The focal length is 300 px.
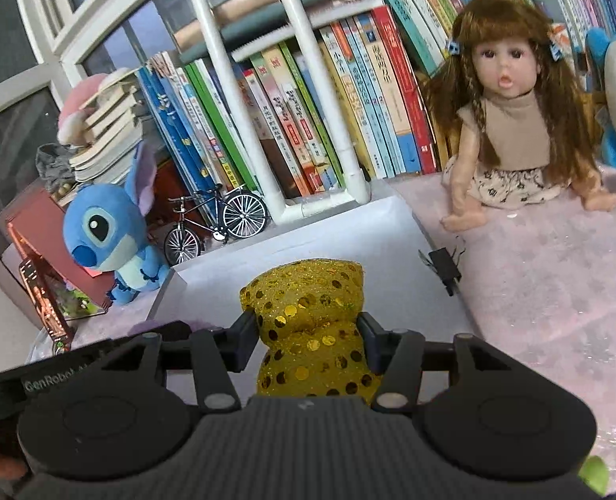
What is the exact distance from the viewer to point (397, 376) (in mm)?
67

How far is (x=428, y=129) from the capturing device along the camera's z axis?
31.9 cm

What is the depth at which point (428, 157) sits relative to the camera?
344 millimetres

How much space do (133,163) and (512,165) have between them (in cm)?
43.8

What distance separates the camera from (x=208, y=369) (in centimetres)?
7.0

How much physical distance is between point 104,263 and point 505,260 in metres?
0.459

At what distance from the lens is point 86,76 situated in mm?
508

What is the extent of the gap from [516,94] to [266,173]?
298mm

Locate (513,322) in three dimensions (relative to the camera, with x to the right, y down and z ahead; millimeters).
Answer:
(149, 53, 173)

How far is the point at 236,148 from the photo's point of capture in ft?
1.305

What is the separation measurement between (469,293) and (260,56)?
357 millimetres

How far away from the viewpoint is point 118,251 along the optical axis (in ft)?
1.080

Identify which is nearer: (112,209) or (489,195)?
(489,195)

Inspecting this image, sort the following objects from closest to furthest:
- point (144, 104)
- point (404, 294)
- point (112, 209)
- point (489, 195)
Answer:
point (404, 294)
point (489, 195)
point (112, 209)
point (144, 104)

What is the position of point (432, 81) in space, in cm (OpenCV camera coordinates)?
(13.7, -18.4, 26.7)

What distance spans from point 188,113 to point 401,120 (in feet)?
0.941

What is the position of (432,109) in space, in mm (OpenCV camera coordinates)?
(146, -165, 299)

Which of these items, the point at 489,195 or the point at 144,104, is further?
the point at 144,104

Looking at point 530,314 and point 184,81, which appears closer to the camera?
point 530,314

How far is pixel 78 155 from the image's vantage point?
37.1 centimetres

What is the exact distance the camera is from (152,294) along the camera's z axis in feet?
1.270

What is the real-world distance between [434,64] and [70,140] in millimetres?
573

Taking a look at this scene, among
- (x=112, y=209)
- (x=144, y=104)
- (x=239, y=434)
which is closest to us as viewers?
(x=239, y=434)
